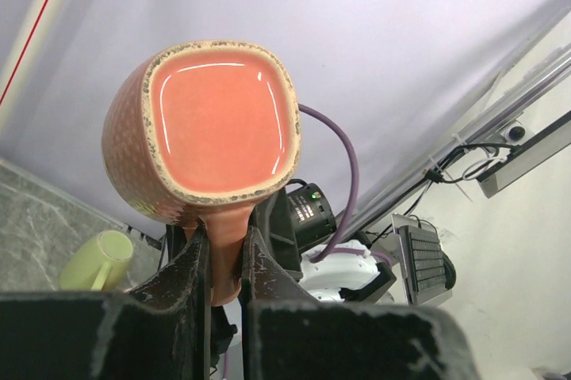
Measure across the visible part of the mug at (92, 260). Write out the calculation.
Physical span: about 9.2 cm
Opposite edges: (70, 260), (130, 260)
Span in pixels = 130 - 70 = 60 px
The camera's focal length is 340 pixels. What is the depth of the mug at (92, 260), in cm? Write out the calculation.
Depth = focal length * physical span / span in pixels = 340 * 9.2 / 60 = 52.1 cm
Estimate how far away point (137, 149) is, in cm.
10.2
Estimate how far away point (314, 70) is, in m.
0.588
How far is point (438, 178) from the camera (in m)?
0.632
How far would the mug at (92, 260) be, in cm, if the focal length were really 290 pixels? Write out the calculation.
Depth = focal length * physical span / span in pixels = 290 * 9.2 / 60 = 44.5 cm
